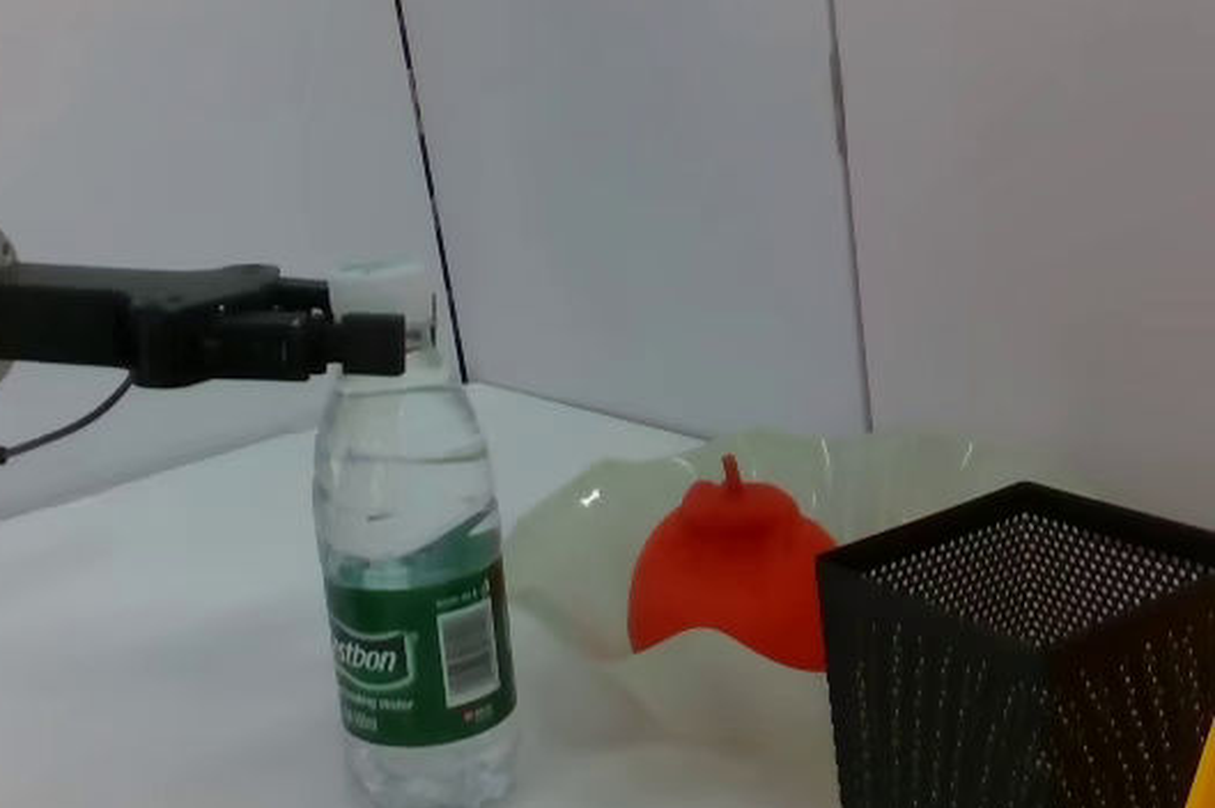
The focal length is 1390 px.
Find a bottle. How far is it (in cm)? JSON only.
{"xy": [405, 510], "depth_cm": 42.9}
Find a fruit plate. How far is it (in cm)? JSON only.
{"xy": [701, 685], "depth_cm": 44.4}
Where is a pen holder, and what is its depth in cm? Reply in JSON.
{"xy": [968, 671], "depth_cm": 30.0}
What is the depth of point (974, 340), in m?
0.613
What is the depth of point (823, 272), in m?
0.680
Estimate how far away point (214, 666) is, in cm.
61.0
